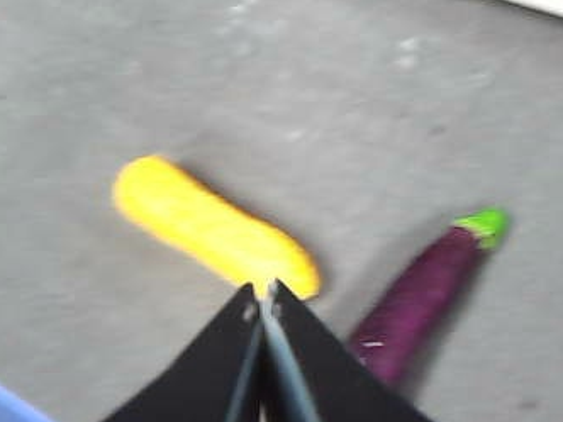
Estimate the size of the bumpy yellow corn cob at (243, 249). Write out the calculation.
Real size ≈ 13.3 cm
Edge pixels: (119, 173), (314, 293)
Size in the image = √((314 − 119)² + (293 − 173)²) = 229 px
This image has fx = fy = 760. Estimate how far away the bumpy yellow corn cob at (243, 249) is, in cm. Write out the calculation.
Depth = focal length × real size ÷ size in the image = 760 × 13.3 ÷ 229 = 44.1 cm
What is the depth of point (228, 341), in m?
0.105
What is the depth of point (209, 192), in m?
0.434
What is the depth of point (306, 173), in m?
0.460
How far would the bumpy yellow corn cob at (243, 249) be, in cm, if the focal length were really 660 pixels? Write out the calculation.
Depth = focal length × real size ÷ size in the image = 660 × 13.3 ÷ 229 = 38.3 cm
